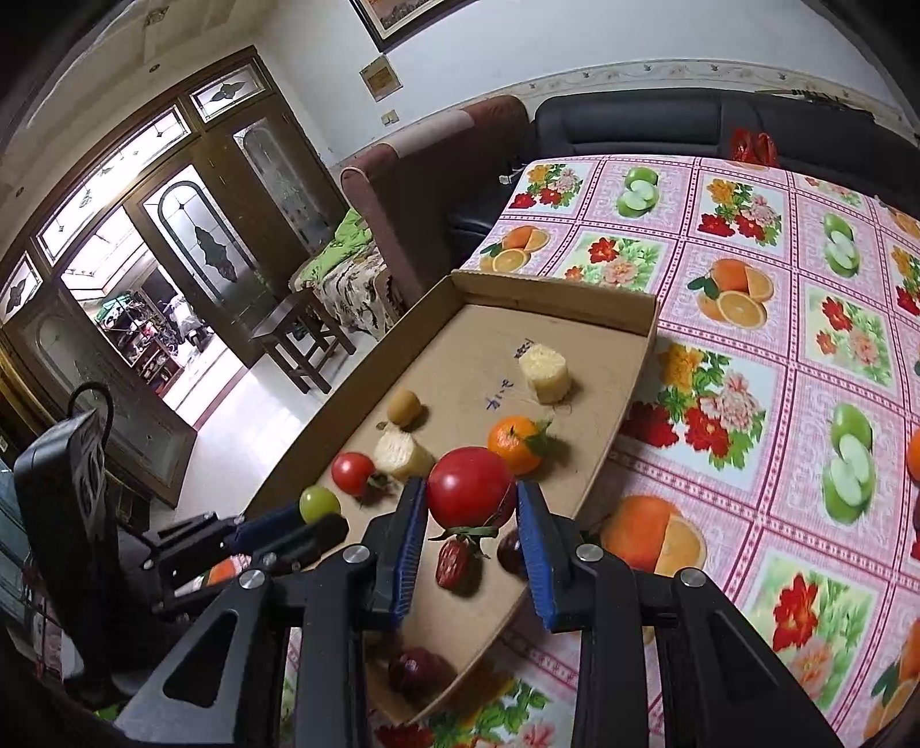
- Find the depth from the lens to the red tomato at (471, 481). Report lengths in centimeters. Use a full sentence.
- In this image, the depth of the red tomato at (471, 481) is roughly 11.3 cm.
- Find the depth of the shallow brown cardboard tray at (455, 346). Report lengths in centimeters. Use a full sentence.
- In this image, the depth of the shallow brown cardboard tray at (455, 346) is roughly 31.7 cm.
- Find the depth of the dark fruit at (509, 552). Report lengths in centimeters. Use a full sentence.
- In this image, the depth of the dark fruit at (509, 552) is roughly 16.6 cm.
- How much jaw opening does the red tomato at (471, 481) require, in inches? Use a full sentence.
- The width of the red tomato at (471, 481) is 1.2 in.
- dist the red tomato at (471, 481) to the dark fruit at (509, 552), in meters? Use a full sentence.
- Between the red tomato at (471, 481) and the dark fruit at (509, 552), the distance is 0.076 m.
